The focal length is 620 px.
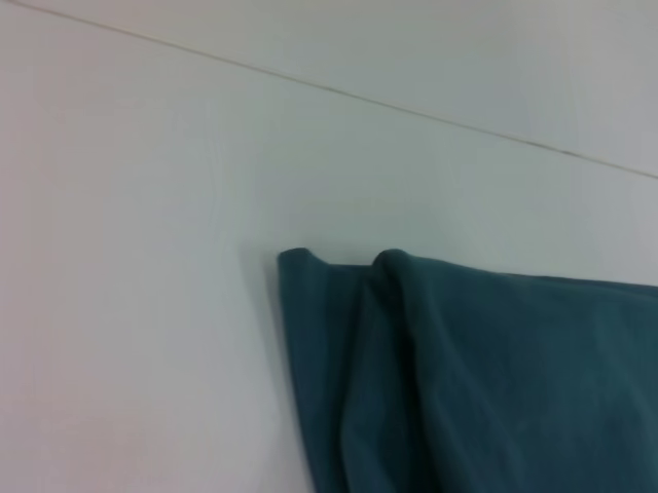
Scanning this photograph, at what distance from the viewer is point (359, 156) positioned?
1.053 ft

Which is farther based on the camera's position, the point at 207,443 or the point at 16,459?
the point at 207,443

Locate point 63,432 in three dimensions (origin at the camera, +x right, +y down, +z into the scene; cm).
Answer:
(-7.6, 5.4, 18.7)

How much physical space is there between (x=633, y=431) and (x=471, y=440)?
90mm

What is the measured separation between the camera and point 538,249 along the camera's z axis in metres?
0.345

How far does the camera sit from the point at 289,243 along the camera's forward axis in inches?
10.52

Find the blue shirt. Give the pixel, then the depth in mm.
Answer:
(494, 380), 254 mm

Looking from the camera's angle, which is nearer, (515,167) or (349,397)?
(349,397)

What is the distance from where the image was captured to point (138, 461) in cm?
19.2

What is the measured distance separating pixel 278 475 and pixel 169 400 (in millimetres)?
44

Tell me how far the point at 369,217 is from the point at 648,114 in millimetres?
336

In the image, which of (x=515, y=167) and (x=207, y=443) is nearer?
(x=207, y=443)

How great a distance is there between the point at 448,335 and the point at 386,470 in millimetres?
59

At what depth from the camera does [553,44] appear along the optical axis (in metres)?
0.507

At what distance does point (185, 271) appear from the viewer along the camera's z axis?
0.776ft

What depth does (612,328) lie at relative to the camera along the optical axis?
0.304m

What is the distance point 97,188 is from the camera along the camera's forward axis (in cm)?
24.0

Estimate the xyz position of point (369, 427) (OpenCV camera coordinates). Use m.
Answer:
(0.017, 0.064, 0.227)
